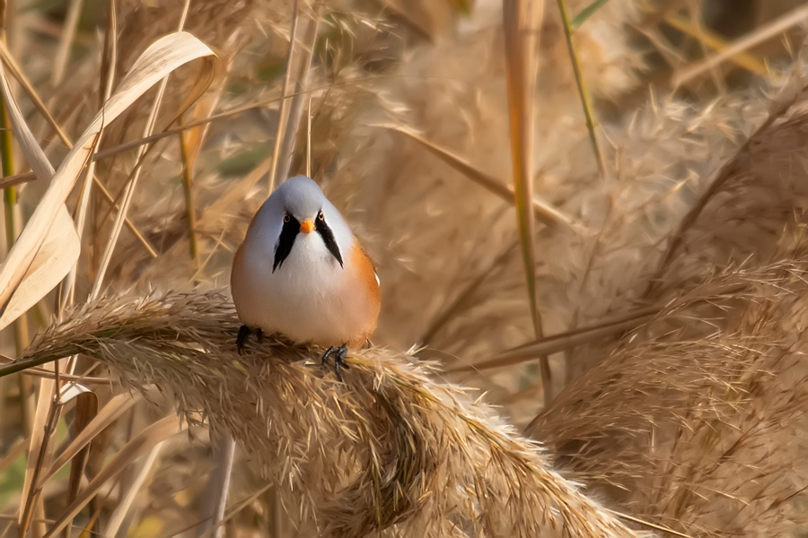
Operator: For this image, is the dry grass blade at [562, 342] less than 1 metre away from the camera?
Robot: yep
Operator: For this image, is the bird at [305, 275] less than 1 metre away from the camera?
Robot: yep
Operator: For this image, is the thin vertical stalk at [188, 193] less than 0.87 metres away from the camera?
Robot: yep
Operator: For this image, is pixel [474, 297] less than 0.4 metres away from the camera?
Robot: nope
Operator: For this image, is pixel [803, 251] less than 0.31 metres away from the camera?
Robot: nope
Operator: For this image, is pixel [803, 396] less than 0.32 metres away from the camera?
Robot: nope
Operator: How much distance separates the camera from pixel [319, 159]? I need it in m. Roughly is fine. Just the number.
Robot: 0.58
